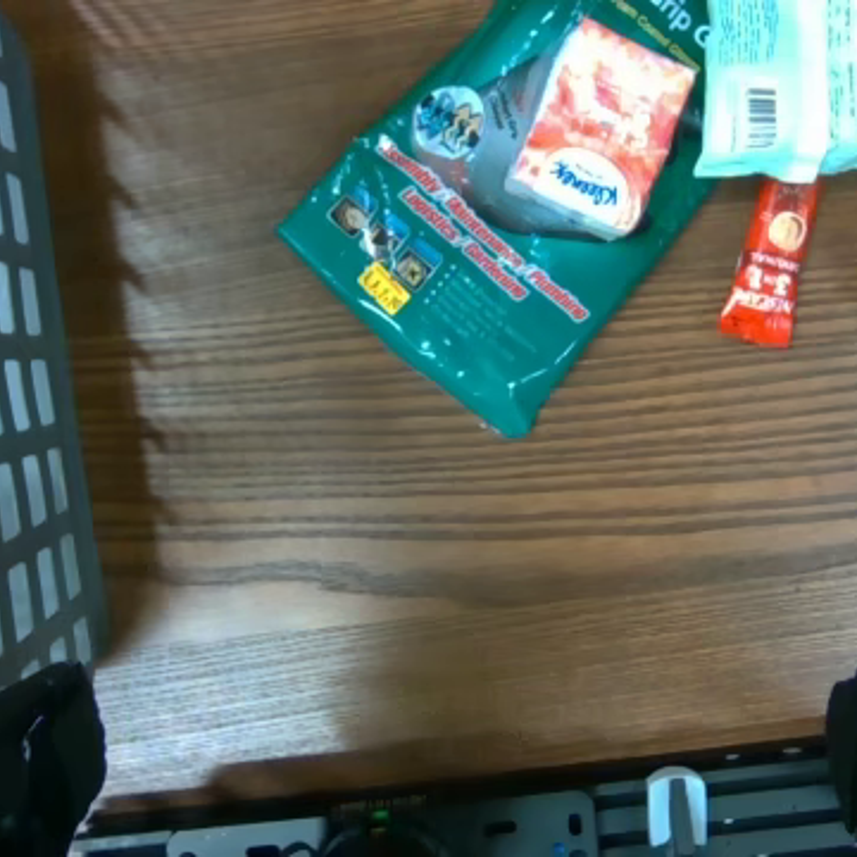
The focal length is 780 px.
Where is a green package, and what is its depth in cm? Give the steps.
Pixel: (491, 215)
Edge pixels: (422, 80), (658, 261)
Size in pixels = √((658 - 422)² + (261 - 80)²) = 297 px
Actual size ≈ 12.7 cm
Depth = focal length · actual size / size in pixels = 780 · 12.7 / 297 = 33.4 cm
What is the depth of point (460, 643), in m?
0.37
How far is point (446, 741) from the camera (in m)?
0.38
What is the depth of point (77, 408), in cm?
36.0
